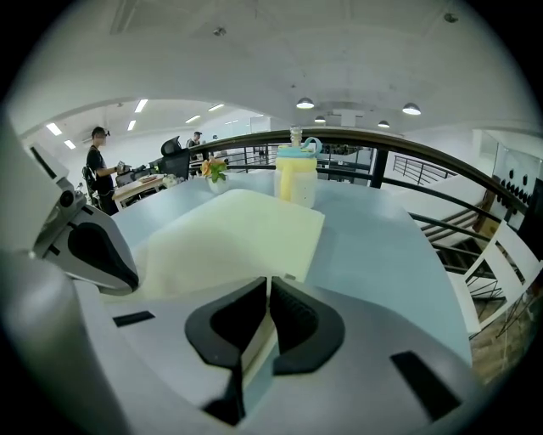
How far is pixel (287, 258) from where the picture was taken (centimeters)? around 14.2 centimeters
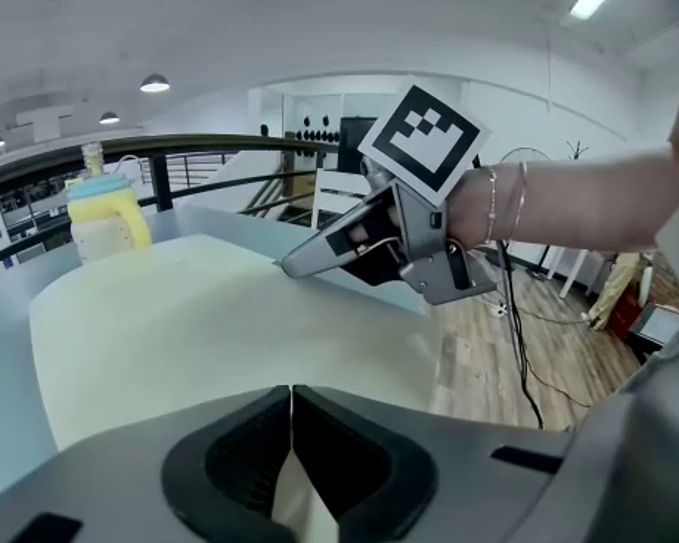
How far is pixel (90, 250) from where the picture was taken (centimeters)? around 18.7 centimeters
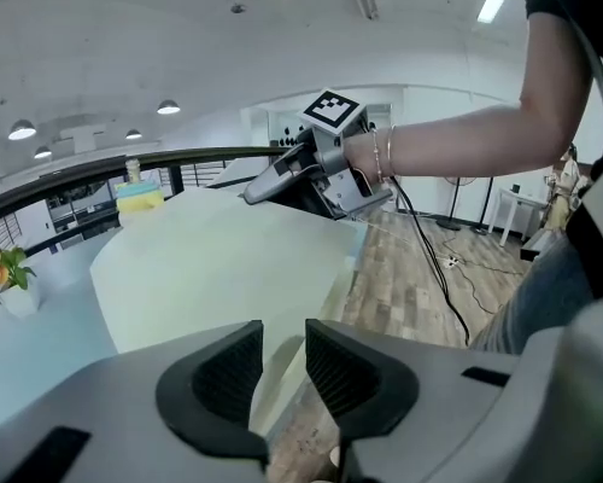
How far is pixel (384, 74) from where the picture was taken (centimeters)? around 223.7 centimeters
